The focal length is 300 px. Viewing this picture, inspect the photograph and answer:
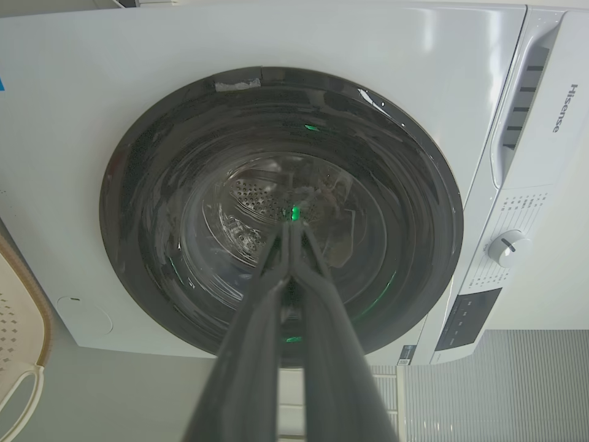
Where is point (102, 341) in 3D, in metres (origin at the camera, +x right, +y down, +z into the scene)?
(-0.401, 0.251, 0.628)

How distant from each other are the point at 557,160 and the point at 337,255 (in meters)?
0.339

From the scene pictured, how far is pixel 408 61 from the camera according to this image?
31.4 cm

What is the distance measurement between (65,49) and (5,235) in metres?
0.353

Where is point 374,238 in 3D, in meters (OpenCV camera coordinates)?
(0.117, 0.025, 0.441)

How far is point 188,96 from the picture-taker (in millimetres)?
322

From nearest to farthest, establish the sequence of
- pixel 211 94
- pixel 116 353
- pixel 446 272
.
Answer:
1. pixel 211 94
2. pixel 446 272
3. pixel 116 353

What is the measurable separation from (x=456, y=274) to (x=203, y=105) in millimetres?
468

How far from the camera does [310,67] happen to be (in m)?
0.320

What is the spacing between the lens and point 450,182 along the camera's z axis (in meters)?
0.365

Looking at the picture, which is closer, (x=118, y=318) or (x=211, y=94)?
(x=211, y=94)

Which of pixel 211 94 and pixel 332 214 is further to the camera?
pixel 332 214

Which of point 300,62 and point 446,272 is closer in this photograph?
point 300,62

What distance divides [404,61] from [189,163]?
275 millimetres

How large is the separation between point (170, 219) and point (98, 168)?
0.393ft

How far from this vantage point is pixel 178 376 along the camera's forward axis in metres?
1.076

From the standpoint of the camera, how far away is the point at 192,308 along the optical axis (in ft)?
1.656

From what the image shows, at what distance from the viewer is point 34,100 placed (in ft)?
1.221

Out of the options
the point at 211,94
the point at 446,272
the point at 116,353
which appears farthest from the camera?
the point at 116,353

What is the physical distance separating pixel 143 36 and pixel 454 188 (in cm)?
40.4

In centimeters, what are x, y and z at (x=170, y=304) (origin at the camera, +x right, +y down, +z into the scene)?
(-20.1, 13.6, 49.3)

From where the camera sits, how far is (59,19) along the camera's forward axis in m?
0.320

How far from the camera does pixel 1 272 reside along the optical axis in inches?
15.35
